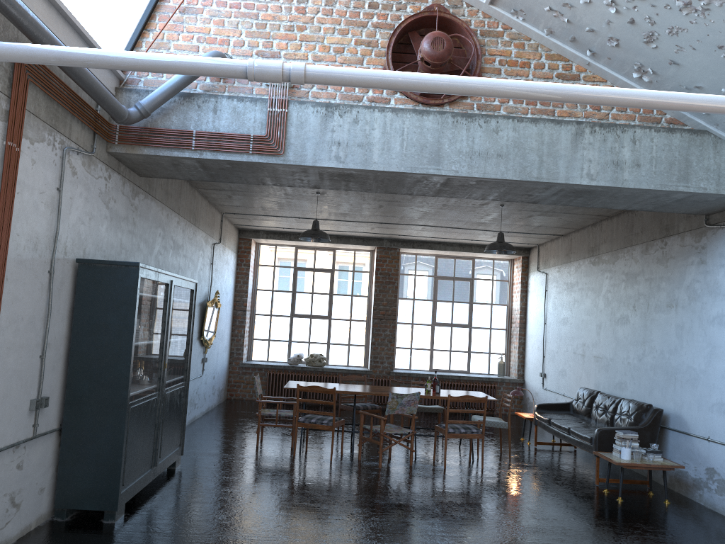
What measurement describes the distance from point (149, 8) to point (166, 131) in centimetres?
132

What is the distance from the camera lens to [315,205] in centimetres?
1099

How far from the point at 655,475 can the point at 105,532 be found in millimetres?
6905

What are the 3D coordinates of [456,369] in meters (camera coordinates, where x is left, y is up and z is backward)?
(-2.29, -2.38, -15.34)

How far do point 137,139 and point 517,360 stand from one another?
10810 mm

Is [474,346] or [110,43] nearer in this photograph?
[110,43]

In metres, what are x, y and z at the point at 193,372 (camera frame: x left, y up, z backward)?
(2.90, -1.73, -10.79)

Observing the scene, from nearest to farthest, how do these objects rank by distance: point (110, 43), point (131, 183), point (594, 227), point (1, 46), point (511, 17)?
point (1, 46)
point (110, 43)
point (511, 17)
point (131, 183)
point (594, 227)

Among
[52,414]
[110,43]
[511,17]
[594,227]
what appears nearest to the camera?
[52,414]

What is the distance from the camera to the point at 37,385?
16.9 feet

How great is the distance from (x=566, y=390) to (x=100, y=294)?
9.05m

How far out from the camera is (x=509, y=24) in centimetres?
662

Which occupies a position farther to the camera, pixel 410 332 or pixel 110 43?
pixel 410 332

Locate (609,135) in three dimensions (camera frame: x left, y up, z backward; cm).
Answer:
(-256, 141, -649)

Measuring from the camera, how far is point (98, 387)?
219 inches

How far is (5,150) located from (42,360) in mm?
1768

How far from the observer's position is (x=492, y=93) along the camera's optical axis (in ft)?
10.5

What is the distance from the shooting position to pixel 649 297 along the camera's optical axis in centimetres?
892

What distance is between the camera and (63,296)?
5.52 meters

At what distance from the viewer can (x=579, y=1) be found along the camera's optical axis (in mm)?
5770

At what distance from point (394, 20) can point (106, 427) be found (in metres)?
4.91

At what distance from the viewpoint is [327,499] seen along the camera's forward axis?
21.7 ft

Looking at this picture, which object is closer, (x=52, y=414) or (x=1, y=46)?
(x=1, y=46)
